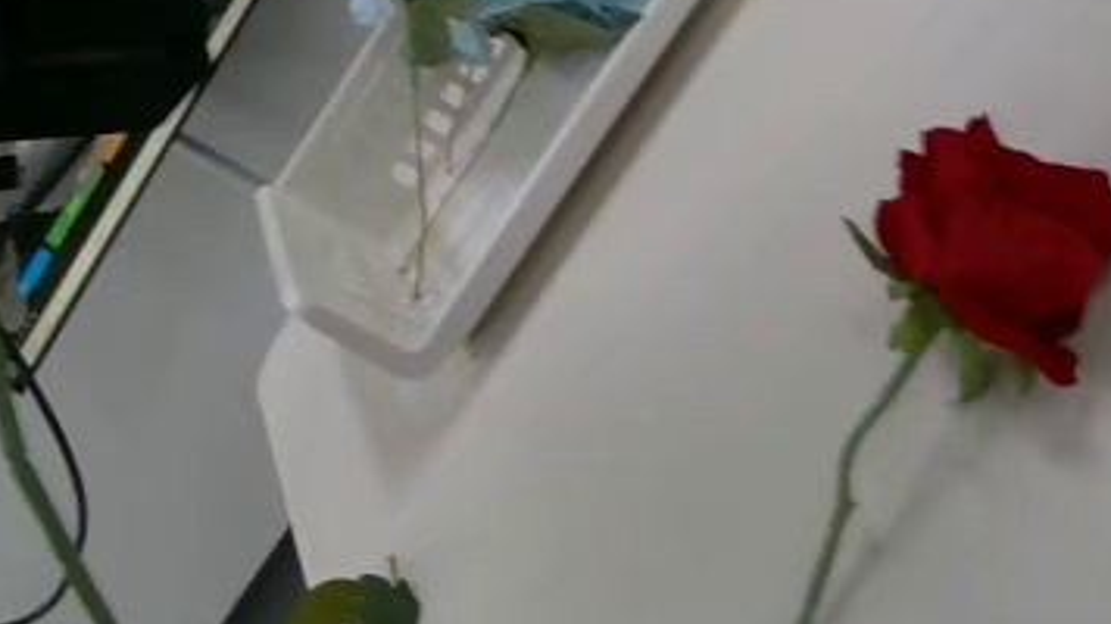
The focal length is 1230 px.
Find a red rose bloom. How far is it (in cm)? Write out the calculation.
Position in the image: (1018, 254)
Opposite edges: (901, 197), (1096, 286)
Span in the image = √((1096 − 901)² + (286 − 197)²) = 214 px
Actual span ≈ 6.5 cm
Depth = focal length × actual span / span in the image = 1230 × 6.5 / 214 = 37.4 cm
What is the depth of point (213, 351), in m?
2.731
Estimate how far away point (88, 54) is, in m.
0.305
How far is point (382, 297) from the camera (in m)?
0.856
